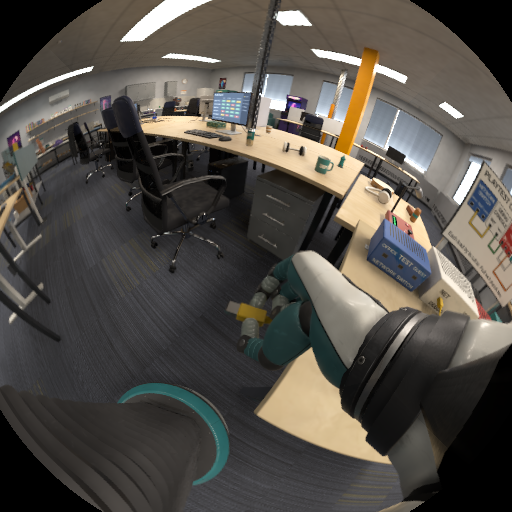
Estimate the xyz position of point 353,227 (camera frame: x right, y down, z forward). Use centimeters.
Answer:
(36.9, -10.8, 60.7)

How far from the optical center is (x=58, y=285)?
867 millimetres

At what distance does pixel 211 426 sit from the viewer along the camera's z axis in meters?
0.469

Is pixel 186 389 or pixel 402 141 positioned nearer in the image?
pixel 186 389

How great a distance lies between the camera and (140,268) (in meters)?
1.183

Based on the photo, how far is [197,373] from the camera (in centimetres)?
80.4

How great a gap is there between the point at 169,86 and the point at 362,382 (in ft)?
31.365

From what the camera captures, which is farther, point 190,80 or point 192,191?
point 190,80

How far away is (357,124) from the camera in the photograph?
2445 mm

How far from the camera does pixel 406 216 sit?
0.851 metres

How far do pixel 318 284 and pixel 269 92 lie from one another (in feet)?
28.845

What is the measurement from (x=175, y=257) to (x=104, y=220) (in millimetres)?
1216

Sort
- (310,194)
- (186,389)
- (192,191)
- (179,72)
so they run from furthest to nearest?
1. (179,72)
2. (192,191)
3. (310,194)
4. (186,389)

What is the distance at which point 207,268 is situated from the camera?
1292mm

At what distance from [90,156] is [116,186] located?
99.9 centimetres

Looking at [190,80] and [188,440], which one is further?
[190,80]

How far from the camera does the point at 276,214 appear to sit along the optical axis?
1199 mm

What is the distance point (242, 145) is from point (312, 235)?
0.803m

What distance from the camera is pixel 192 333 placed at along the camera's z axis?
95.7 cm

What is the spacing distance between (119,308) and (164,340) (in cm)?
41.5

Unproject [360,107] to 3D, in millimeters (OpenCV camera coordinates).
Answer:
(1994, -2834, 2178)

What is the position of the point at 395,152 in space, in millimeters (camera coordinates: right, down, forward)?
(3685, -2734, 3173)

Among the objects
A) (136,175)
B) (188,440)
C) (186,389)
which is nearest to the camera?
(188,440)
